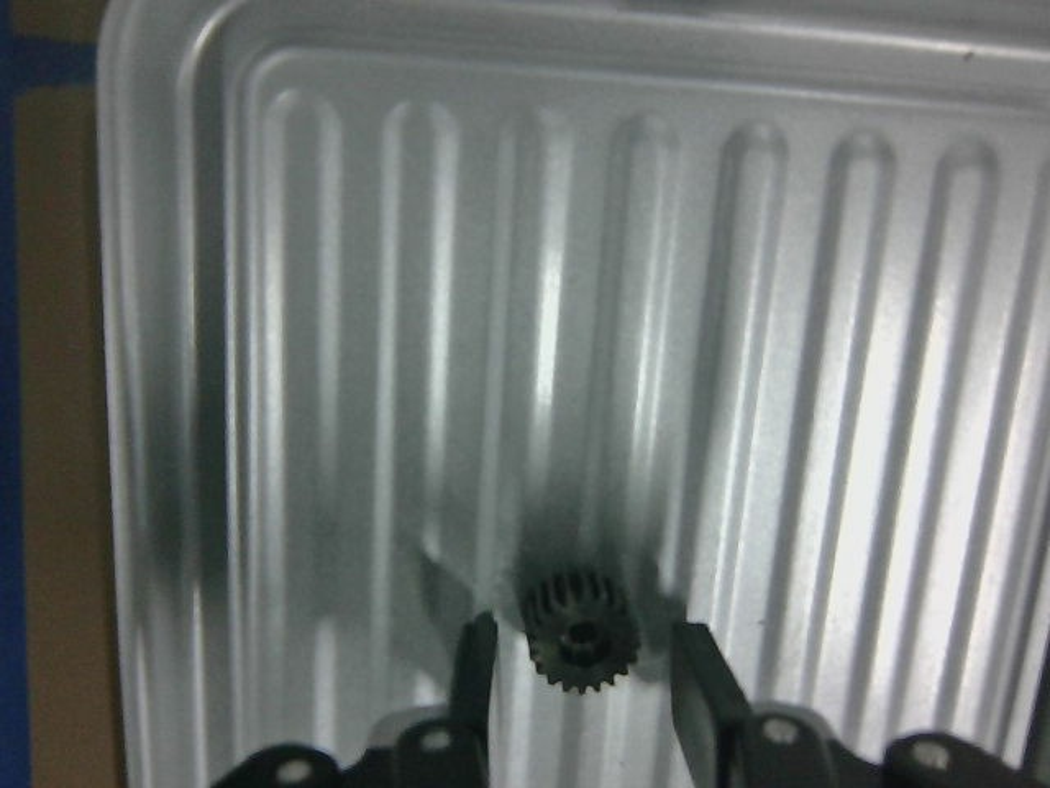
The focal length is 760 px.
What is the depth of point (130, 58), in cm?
12.3
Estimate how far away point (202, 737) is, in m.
0.157
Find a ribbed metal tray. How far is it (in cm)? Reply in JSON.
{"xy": [489, 288], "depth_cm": 14.2}
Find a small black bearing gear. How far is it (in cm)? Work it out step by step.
Position in the image: (581, 631)
Endpoints: (569, 570), (592, 686)
Size in pixels = √((592 − 569)² + (686 − 570)²) = 118 px
Real size ≈ 2.2 cm
Depth = focal length × real size / size in pixels = 760 × 2.2 / 118 = 14.2 cm
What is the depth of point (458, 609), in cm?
15.5
